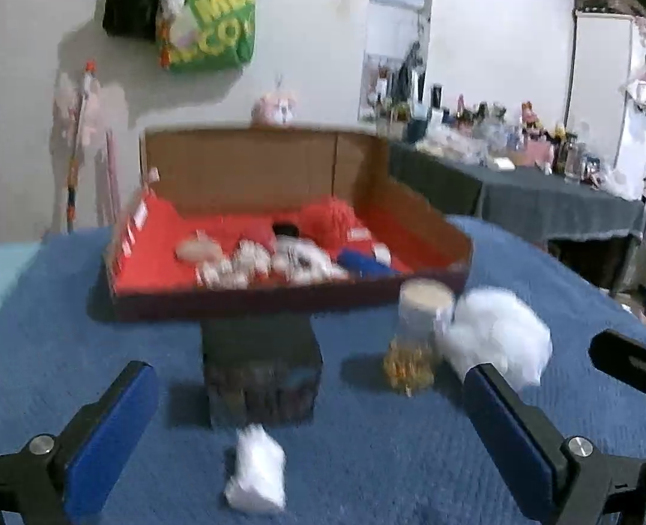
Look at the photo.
Give an estimate of the distance between the spot at pixel (251, 182) and the spot at pixel (155, 236). Report lengths in meters. Tell me briefly.
=> It's about 0.174 m.
Seen from the camera, which is farther off, the spot at pixel (132, 476) or the spot at pixel (155, 236)? Tell me briefly.
=> The spot at pixel (155, 236), it's more distant.
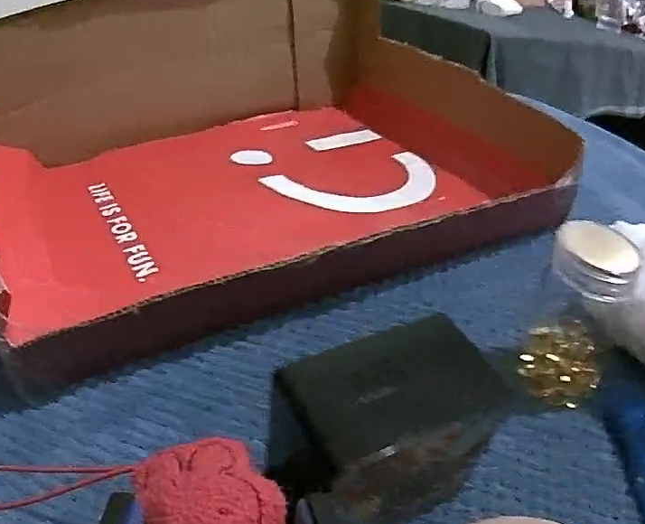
Give an estimate of the distance between the spot at pixel (112, 520) and the spot at pixel (228, 325). Report lengths in meters. Tell me briefly.
=> It's about 0.169 m.
Seen from the camera, which is farther off, the spot at pixel (112, 520) or the spot at pixel (329, 468)? Tell me briefly.
=> The spot at pixel (329, 468), it's more distant.
